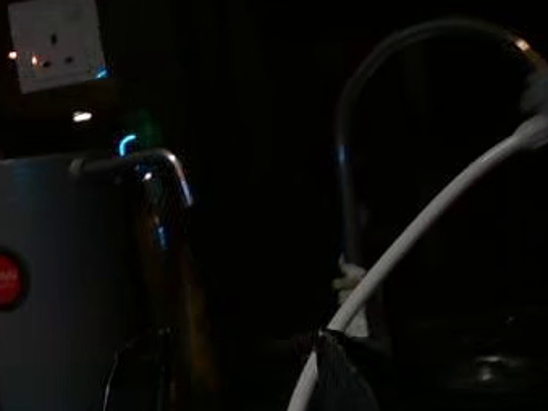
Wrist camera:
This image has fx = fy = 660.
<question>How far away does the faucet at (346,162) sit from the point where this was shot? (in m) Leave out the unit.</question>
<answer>0.560</answer>
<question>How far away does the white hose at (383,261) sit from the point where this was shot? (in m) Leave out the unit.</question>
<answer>0.461</answer>
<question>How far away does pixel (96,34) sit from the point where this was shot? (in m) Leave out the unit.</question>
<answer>0.590</answer>
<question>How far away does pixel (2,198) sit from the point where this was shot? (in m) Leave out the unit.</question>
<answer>0.445</answer>
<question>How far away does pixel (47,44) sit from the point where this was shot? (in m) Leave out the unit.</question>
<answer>0.587</answer>
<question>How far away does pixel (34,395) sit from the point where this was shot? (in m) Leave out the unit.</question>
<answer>0.464</answer>
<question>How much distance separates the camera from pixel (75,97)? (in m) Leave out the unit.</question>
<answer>0.593</answer>
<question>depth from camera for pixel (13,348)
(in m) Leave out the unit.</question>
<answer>0.463</answer>
